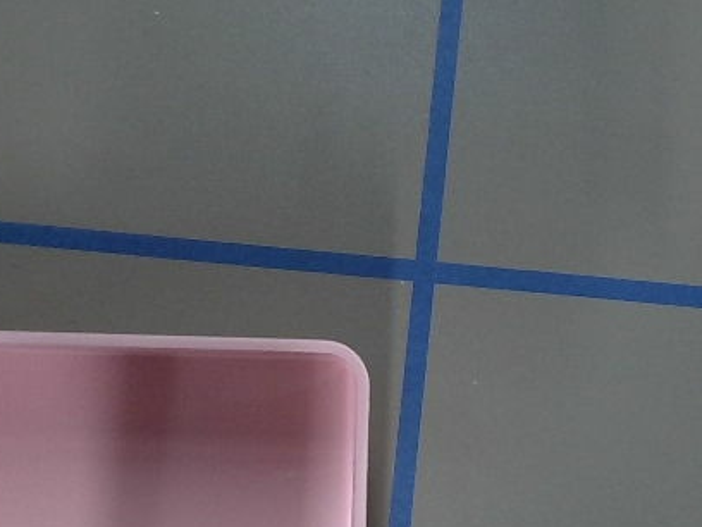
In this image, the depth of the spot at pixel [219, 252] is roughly 38.1 cm.
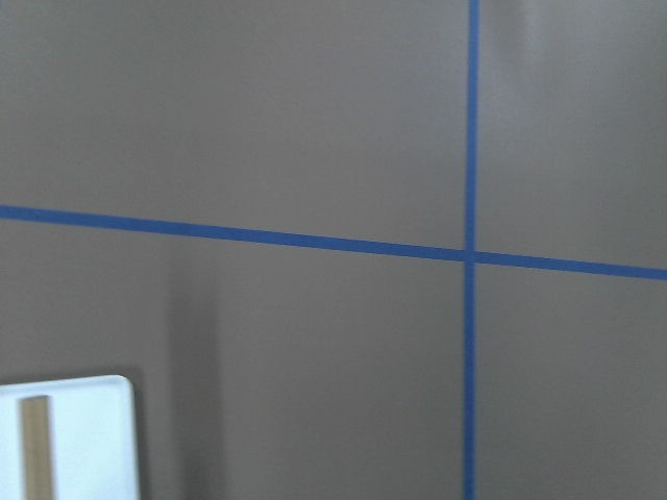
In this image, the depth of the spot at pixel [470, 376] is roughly 40.4 cm.
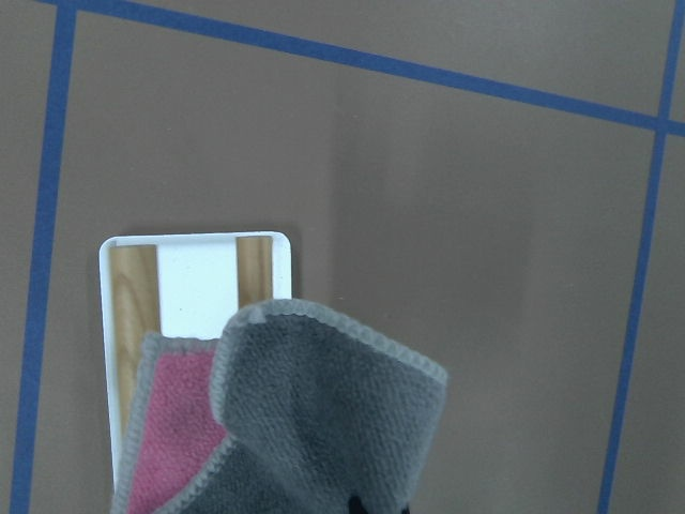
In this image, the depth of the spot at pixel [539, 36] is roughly 33.6 cm.
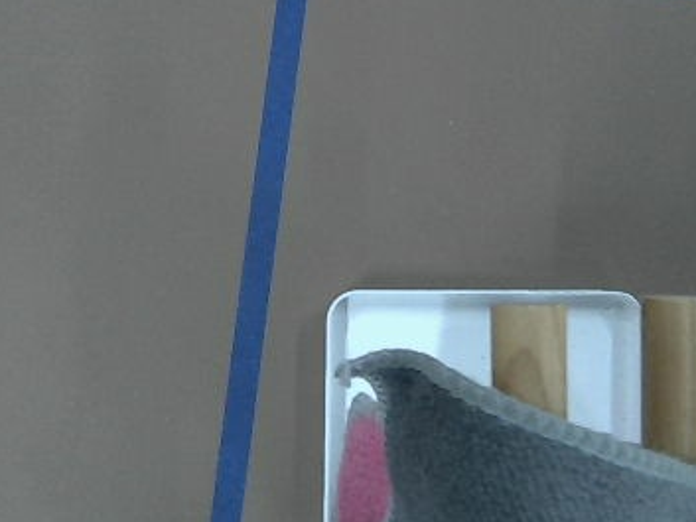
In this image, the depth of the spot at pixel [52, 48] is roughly 30.3 cm.
